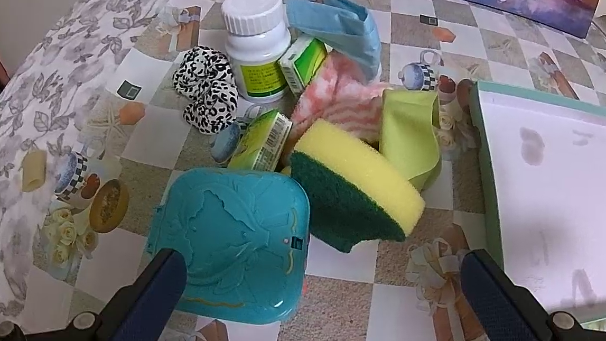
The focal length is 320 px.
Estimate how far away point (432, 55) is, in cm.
35.2
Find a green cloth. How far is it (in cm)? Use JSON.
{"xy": [410, 134], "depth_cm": 18.2}
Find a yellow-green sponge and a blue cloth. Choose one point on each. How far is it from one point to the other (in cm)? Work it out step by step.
Yellow-green sponge: pixel (354, 184), depth ≈ 15.8 cm
Blue cloth: pixel (344, 28), depth ≈ 23.2 cm
Difference in the image plane ≈ 11.2 cm
Depth difference = 23.2 - 15.8 = 7.4 cm
Total distance = √(difference in the image plane² + depth difference²) = √(11.2² + 7.4²) = 13.4 cm
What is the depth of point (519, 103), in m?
0.303
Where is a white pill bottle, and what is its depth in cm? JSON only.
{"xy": [254, 44], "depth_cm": 24.9}
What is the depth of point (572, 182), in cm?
26.1
